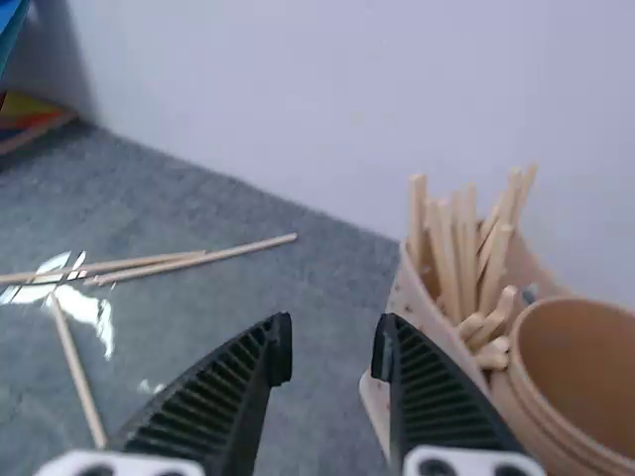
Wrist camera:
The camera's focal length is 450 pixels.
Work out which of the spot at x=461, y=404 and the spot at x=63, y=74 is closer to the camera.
The spot at x=461, y=404
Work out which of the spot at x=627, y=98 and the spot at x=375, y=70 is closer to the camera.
The spot at x=627, y=98
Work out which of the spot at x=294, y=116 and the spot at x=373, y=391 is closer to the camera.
The spot at x=373, y=391
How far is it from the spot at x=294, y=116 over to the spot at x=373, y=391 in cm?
24.6 cm
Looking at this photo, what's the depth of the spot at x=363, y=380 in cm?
33.7 cm
